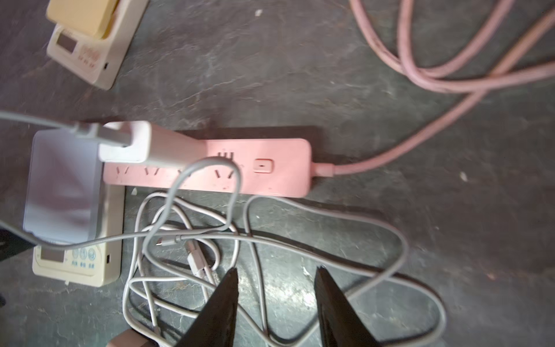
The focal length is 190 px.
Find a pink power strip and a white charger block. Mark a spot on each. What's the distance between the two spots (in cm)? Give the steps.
Pink power strip: at (274, 162), depth ≈ 15.9 cm
White charger block: at (160, 147), depth ≈ 13.1 cm
Gap in the image plane ≈ 7.7 cm
Depth gap = 15.9 - 13.1 = 2.8 cm
Distance = √(gap in the image plane² + depth gap²) = √(7.7² + 2.8²) = 8.2 cm
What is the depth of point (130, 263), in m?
0.23
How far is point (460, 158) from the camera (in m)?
0.14
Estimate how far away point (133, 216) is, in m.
0.24
